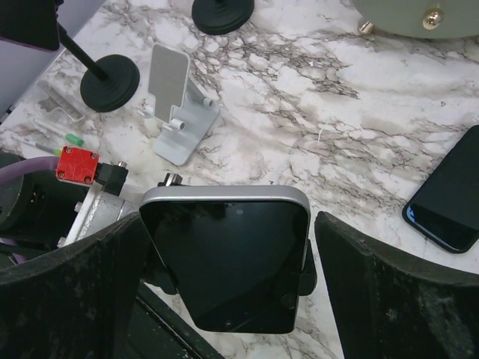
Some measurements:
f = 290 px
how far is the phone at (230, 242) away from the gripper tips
11 millimeters.

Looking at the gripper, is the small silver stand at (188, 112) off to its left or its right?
Left.

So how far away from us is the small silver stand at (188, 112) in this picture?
453 millimeters.

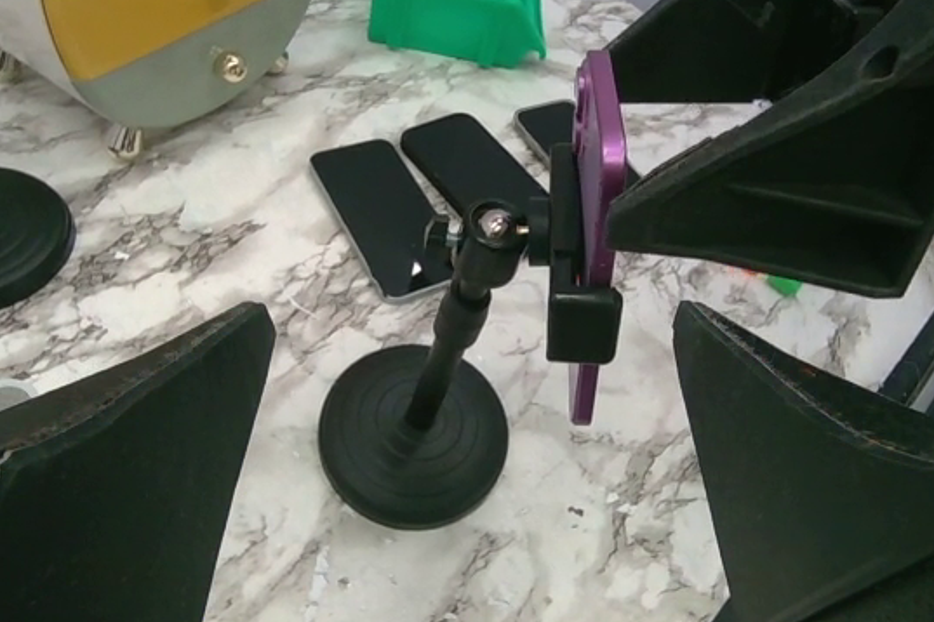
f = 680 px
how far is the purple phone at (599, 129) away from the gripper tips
82 millimeters.

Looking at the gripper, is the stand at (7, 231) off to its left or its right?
Left.

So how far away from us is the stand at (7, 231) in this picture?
412 millimeters.

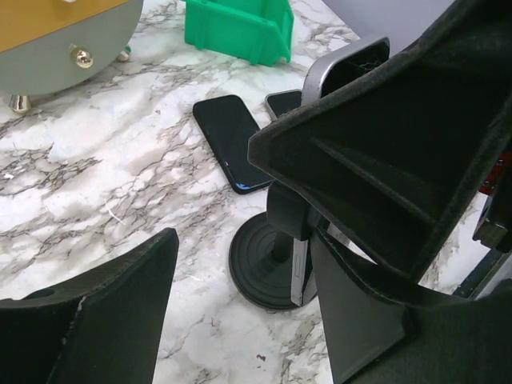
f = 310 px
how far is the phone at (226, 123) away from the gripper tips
307 millimeters.

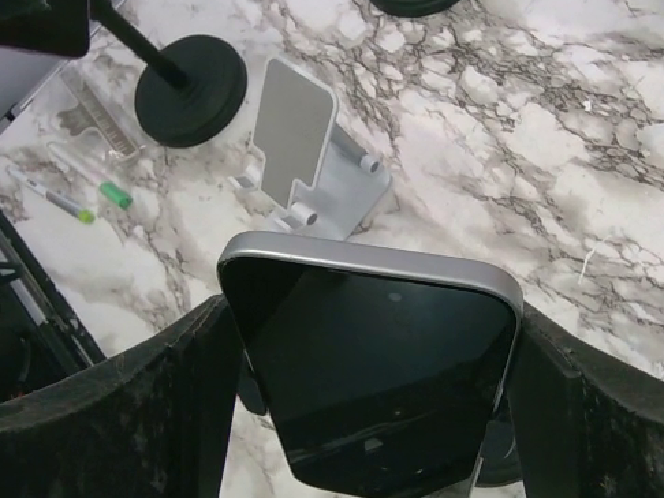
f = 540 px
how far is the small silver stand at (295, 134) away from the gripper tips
213 millimeters.

